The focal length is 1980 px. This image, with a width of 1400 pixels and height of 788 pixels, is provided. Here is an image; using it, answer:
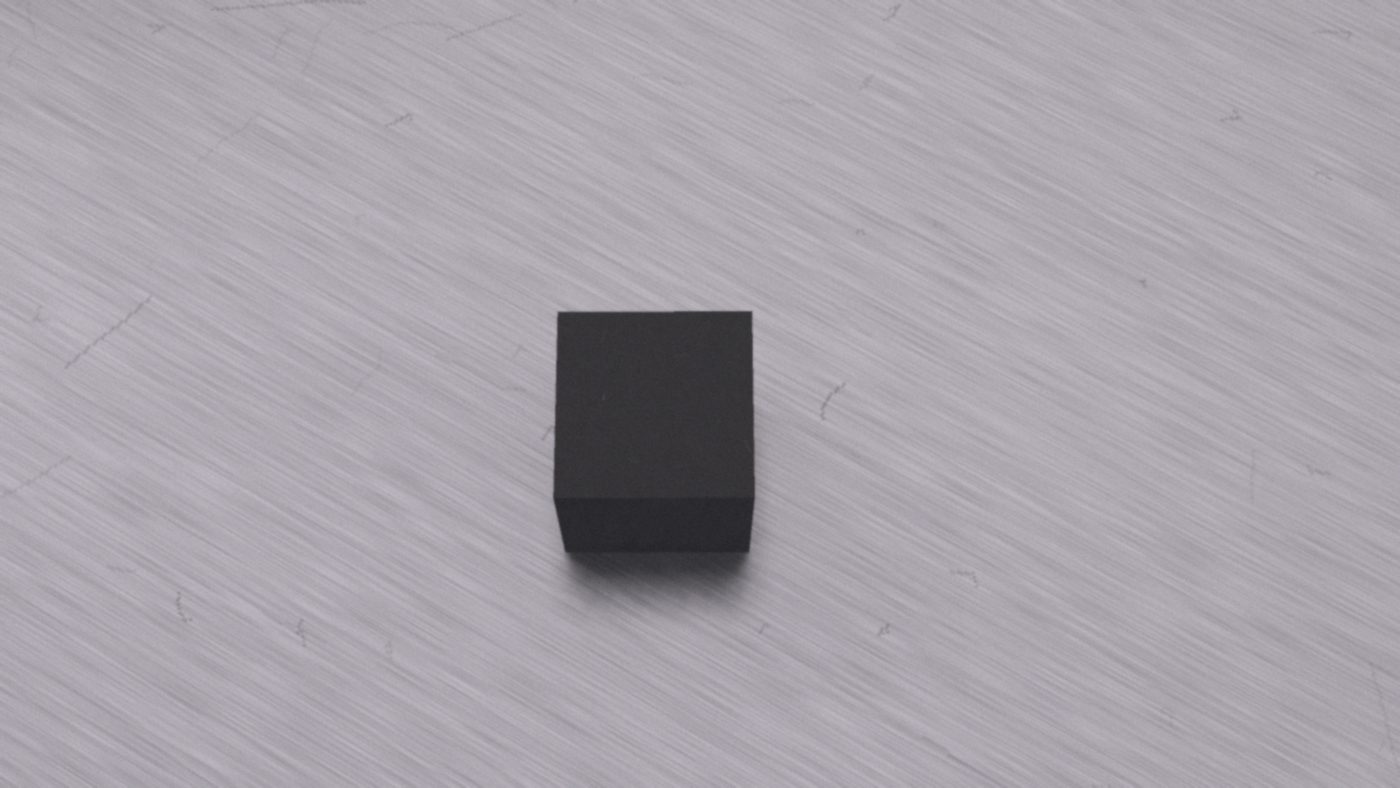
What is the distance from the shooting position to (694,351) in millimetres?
352

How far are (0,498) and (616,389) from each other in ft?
0.408

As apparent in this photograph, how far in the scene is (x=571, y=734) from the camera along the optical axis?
1.192 feet

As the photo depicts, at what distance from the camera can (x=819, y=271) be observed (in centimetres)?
39.6

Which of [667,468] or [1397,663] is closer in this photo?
[667,468]

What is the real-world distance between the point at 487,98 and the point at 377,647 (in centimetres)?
11.7

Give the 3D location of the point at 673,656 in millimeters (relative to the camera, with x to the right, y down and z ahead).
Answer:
(-5, 49, 369)

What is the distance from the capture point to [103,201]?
40.0 centimetres

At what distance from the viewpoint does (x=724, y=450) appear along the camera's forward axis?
346 millimetres

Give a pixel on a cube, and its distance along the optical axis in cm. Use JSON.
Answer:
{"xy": [654, 431], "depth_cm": 34.7}

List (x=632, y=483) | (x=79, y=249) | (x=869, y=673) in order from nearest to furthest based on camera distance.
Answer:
(x=632, y=483), (x=869, y=673), (x=79, y=249)

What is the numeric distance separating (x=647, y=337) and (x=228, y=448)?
0.089m

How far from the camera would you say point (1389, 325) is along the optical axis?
0.392m

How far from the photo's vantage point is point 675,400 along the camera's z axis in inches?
13.73

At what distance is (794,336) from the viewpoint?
0.391 meters

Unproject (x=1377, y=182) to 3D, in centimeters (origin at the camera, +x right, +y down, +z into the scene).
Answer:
(13.8, -4.3, 40.3)

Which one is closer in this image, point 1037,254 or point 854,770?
point 854,770

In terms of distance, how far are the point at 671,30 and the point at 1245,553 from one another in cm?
15.8
